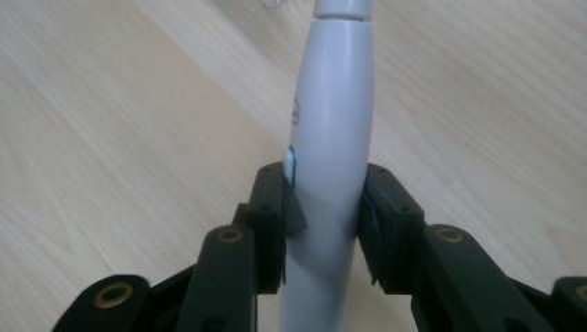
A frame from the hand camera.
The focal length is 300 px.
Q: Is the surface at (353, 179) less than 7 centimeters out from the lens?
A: No
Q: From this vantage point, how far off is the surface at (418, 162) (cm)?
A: ~16.6 centimeters
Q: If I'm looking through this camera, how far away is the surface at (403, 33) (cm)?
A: ~17.4 centimeters
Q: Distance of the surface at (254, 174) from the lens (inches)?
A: ~6.8 inches
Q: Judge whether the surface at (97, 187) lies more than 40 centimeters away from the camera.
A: No
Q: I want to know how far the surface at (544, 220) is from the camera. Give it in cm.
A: ~15.7 centimeters
